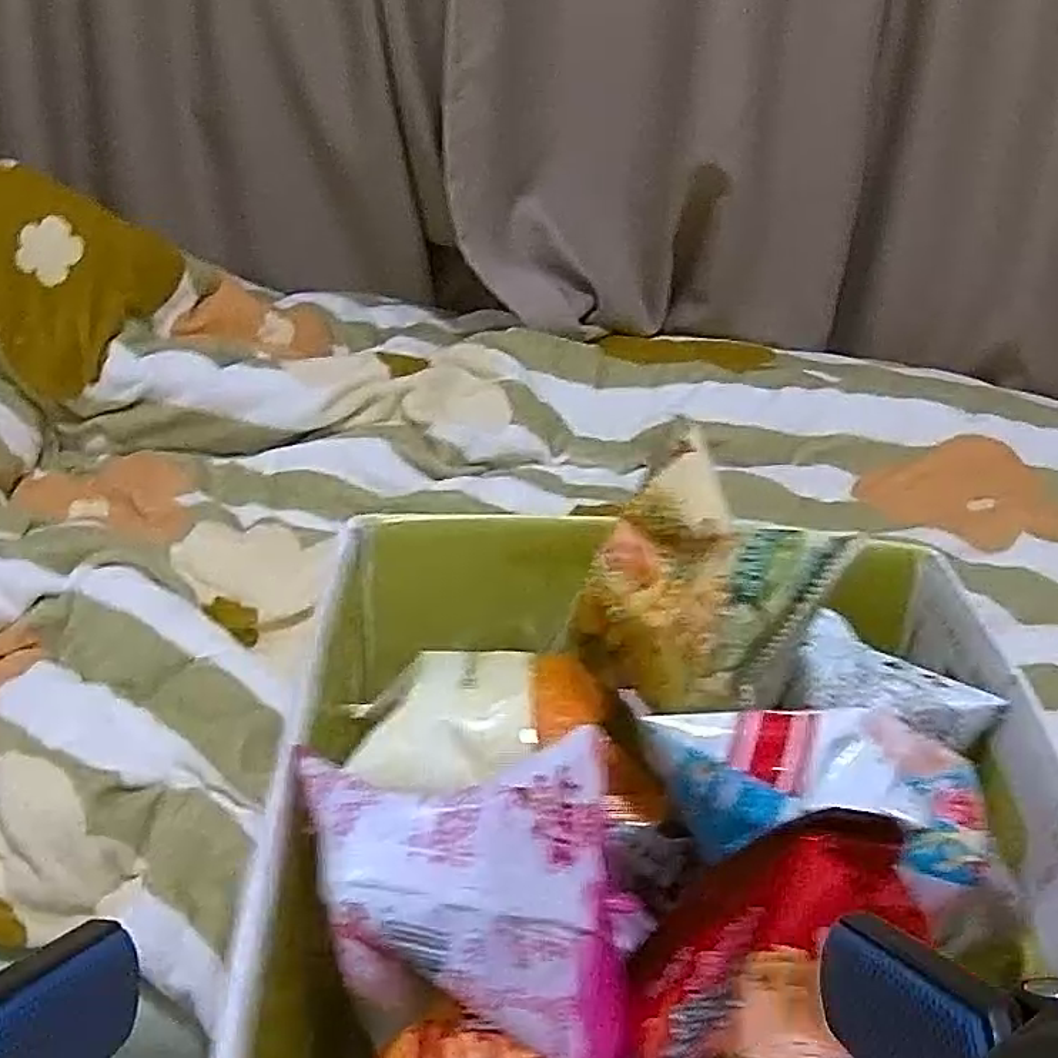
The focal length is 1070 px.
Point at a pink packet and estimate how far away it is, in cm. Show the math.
Position in the image: (478, 889)
Opposite edges: (334, 934), (611, 908)
Span in pixels = sqrt((611 - 334)^2 + (934 - 908)^2) = 278 px
True span: about 6.7 cm
Distance = focal length * true span / span in pixels = 1070 * 6.7 / 278 = 25.8 cm
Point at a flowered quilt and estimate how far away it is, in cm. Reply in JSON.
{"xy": [26, 528], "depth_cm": 85.1}
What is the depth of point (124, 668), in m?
0.712
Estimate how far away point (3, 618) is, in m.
0.740
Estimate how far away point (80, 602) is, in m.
0.747
